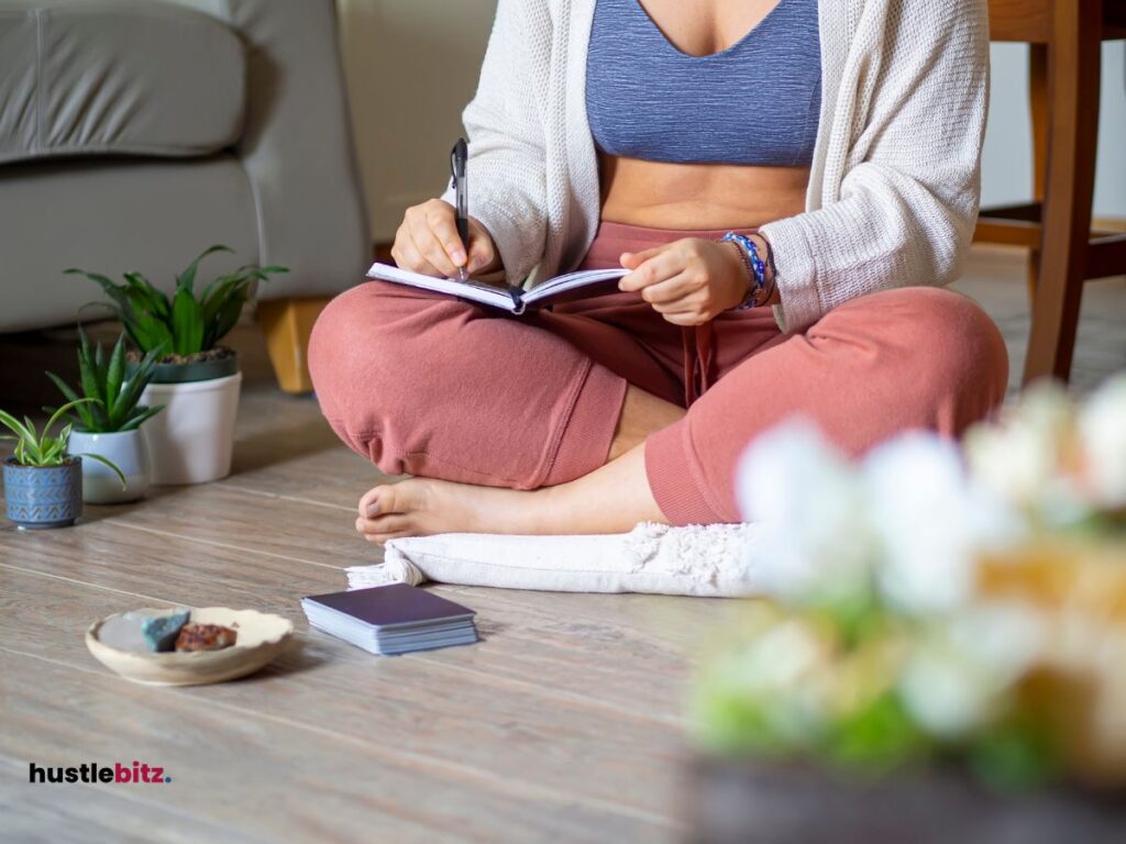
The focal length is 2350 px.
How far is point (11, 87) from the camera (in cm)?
273.9
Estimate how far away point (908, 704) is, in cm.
120.7
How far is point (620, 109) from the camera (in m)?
2.321
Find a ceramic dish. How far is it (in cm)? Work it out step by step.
Pixel: (200, 663)
Edges: (101, 663), (288, 639)
Size in the image = sqrt((288 - 101)**2 + (663 - 639)**2) = 189 px
Physical size ~ 15.4 cm
Distance = focal length * physical size / size in the image = 2350 * 15.4 / 189 = 191.5 cm
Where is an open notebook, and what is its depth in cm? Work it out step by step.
Pixel: (509, 295)
Edges: (370, 277), (617, 288)
Size in the image = sqrt((617 - 370)**2 + (288 - 277)**2) = 247 px
Physical size ~ 22.9 cm
Distance = focal length * physical size / size in the image = 2350 * 22.9 / 247 = 217.9 cm
